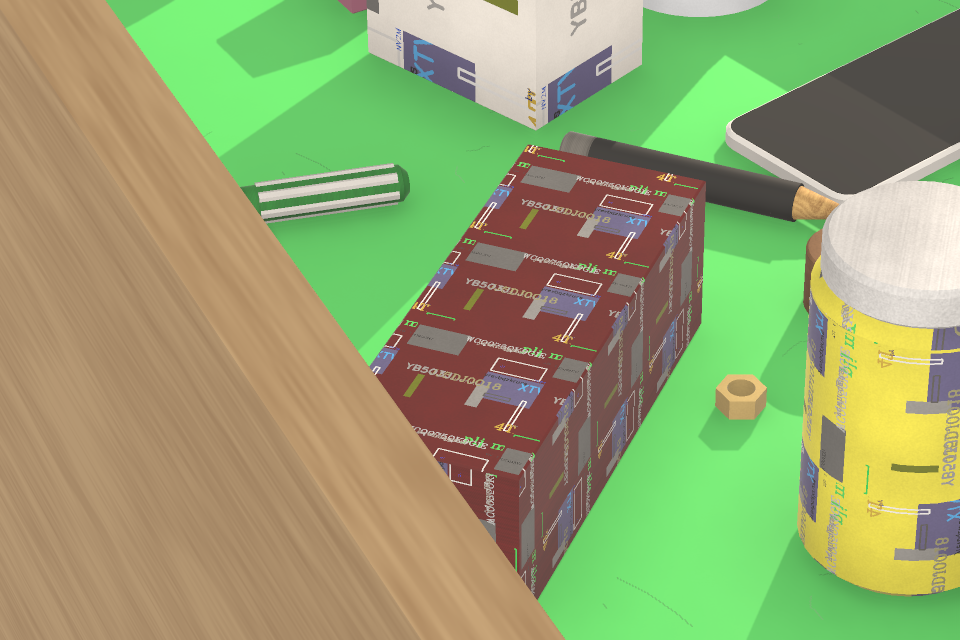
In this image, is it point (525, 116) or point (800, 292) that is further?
point (525, 116)

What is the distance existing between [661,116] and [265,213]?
178 mm

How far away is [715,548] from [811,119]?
0.872ft

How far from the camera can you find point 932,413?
3.572 ft

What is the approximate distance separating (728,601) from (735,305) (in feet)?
0.563

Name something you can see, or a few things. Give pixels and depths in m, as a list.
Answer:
- marker (717, 177): 1.325 m
- box (550, 341): 1.152 m

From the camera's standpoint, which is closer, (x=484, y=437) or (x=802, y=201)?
(x=484, y=437)

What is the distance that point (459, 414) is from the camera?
44.08 inches

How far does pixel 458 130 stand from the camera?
4.531ft

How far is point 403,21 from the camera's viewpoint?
1.405 metres

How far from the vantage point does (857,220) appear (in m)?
1.098

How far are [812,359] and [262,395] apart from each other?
0.562m

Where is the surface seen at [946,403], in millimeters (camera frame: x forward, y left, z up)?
(1087, -150, -27)

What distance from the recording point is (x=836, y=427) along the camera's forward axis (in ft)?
3.637

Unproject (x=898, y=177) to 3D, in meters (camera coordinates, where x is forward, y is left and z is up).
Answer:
(1.336, -0.165, 0.056)

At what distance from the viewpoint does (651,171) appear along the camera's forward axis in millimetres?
1236

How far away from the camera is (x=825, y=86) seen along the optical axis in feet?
4.559

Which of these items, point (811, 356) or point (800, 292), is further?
point (800, 292)
